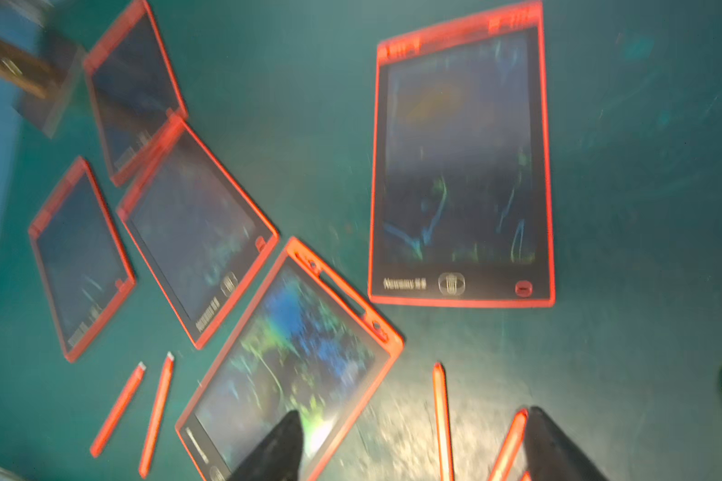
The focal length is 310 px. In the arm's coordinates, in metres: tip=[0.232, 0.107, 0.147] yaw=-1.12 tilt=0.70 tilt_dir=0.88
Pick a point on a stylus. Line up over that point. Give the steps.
Stylus: at (124, 398)
Where the gripper would land: (478, 364)
Error right in the picture ≈ -0.396 m
Error up in the picture ≈ -0.055 m
Picture right, in the arm's axes = (cos(yaw), sin(yaw)) = (cos(-1.12), sin(-1.12)) = (0.436, -0.900)
Picture up, in the arm's axes = (-sin(yaw), cos(yaw)) = (0.900, 0.436)
Move = error right · picture right + error up · picture up = -0.396 · (0.436, -0.900) + (-0.055) · (0.900, 0.436) = (-0.222, 0.332) m
Target = tip + move = (0.232, 0.107) + (-0.222, 0.332) = (0.010, 0.439) m
Length of the move = √((-0.222)² + 0.332²) = 0.399 m
Already lined up (within 0.02 m)? 0.399 ≥ 0.02, so no
